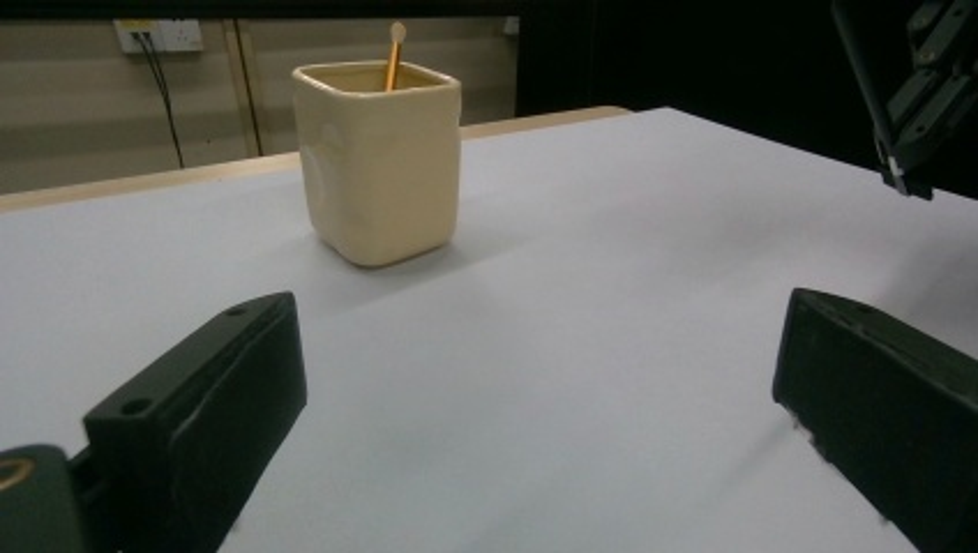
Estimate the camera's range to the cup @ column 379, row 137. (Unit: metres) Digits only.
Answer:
0.270
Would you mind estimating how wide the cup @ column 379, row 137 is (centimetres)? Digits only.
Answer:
9.6
